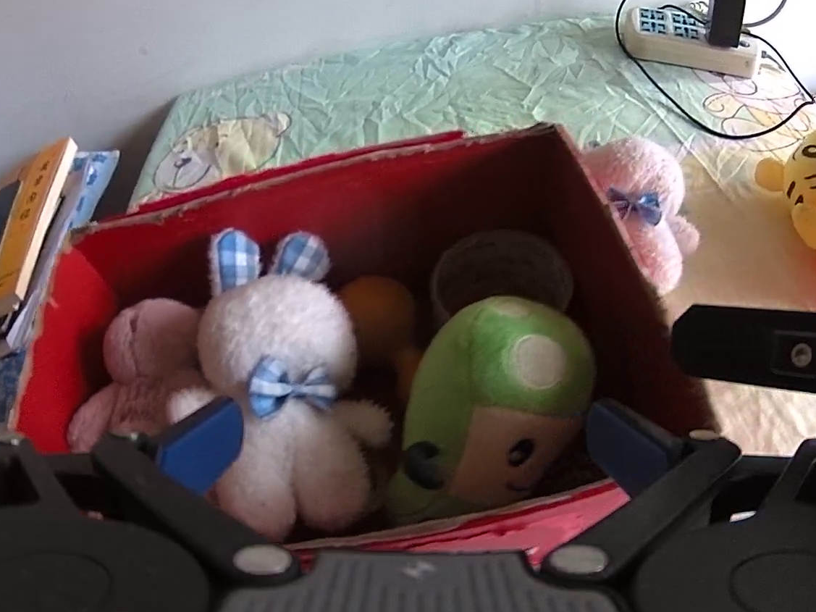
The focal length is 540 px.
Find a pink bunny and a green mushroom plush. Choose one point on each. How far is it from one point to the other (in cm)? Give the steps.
Pink bunny: at (646, 211), depth ~ 34.2 cm
Green mushroom plush: at (501, 392), depth ~ 20.2 cm
Difference in the image plane ~ 14.8 cm
Depth difference = 34.2 - 20.2 = 14.0 cm
Straight-line distance = sqrt(difference in the image plane**2 + depth difference**2) = sqrt(14.8**2 + 14.0**2) = 20.4 cm
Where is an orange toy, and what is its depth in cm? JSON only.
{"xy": [381, 298], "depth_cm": 30.5}
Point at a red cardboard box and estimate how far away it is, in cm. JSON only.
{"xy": [334, 182], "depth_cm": 28.0}
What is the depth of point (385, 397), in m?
0.30
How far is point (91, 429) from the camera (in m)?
0.23
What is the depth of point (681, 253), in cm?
36.5
